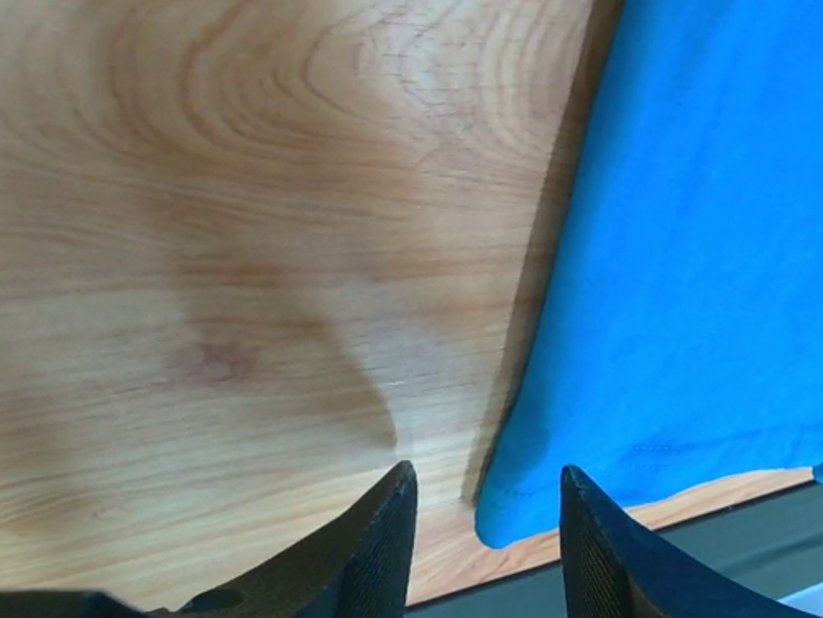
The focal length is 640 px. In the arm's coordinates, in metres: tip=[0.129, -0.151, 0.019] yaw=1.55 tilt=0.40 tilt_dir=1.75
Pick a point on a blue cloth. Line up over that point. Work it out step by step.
Blue cloth: at (777, 290)
Where the gripper would land: (463, 435)
Offset right in the image ≈ 0.082 m
Offset up in the image ≈ 0.027 m
Image right, in the arm's axes = (cos(yaw), sin(yaw)) = (cos(1.55), sin(1.55)) = (0.021, 1.000)
Image up, in the arm's axes = (-sin(yaw), cos(yaw)) = (-1.000, 0.021)
Move = offset right × image right + offset up × image up = 0.082 × (0.021, 1.000) + 0.027 × (-1.000, 0.021) = (-0.025, 0.083) m
New position = tip + move = (0.129, -0.151) + (-0.025, 0.083) = (0.104, -0.068) m
Length of the move = √((-0.025)² + 0.083²) = 0.087 m
Already lined up (within 0.02 m)? 0.087 ≥ 0.02, so no
